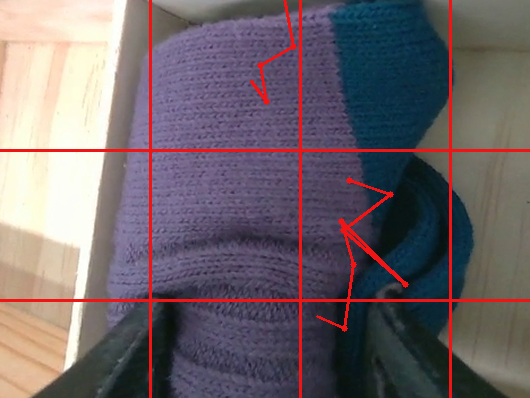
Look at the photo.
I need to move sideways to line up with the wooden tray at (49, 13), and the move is 5.9 cm left.
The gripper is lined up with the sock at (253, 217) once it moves 0.2 cm left and 3.3 cm up.
